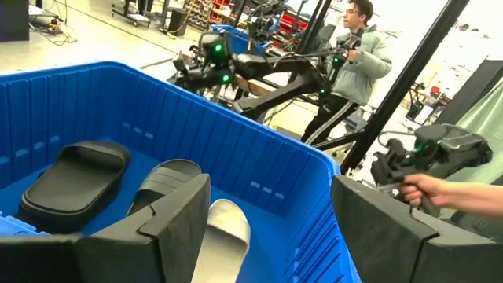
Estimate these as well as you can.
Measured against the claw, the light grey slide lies left.
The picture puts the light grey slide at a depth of 47.5 centimetres.
